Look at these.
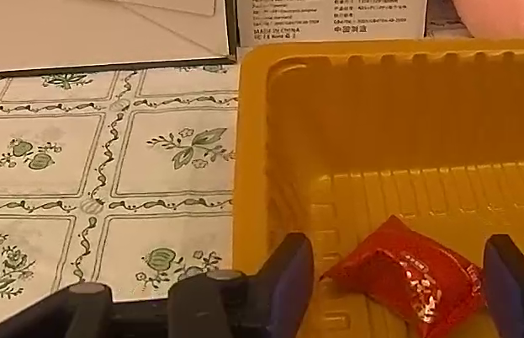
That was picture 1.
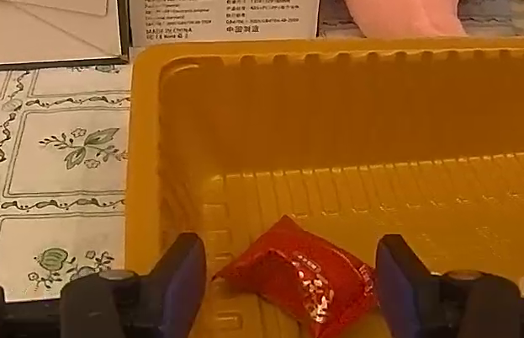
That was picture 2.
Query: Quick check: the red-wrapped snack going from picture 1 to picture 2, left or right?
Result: left
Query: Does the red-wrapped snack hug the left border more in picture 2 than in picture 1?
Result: yes
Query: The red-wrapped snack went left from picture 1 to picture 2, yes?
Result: yes
